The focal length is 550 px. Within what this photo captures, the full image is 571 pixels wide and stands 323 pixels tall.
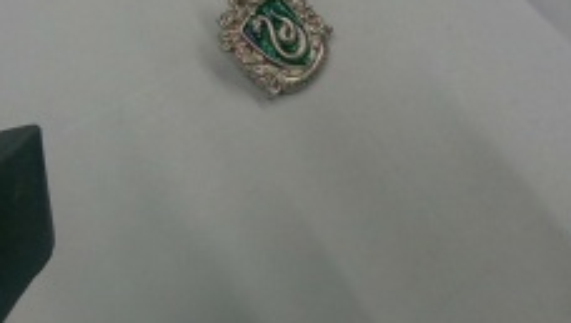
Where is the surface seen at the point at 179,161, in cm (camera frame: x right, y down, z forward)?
(-3.1, 0.0, 15.8)

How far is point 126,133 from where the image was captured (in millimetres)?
159

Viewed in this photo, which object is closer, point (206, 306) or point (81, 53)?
point (206, 306)

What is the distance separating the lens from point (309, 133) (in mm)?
165

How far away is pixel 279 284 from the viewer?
0.487ft

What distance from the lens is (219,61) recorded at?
171 millimetres

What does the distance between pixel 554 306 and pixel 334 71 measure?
9.1 centimetres

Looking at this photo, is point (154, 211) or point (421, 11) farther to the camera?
point (421, 11)

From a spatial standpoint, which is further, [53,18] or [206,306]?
[53,18]

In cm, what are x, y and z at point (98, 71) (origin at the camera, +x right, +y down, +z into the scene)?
(-5.8, -2.8, 16.5)

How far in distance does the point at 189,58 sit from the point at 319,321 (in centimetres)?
8.7

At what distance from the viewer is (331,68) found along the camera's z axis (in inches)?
6.82

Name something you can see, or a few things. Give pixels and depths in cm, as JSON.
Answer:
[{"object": "badge", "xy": [274, 36], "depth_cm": 16.3}]

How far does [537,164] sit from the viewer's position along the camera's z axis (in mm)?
168

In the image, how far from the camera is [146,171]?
0.156 meters

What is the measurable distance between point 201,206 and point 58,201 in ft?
0.130

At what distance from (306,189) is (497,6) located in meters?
0.096

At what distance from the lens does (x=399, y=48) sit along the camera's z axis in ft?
0.583
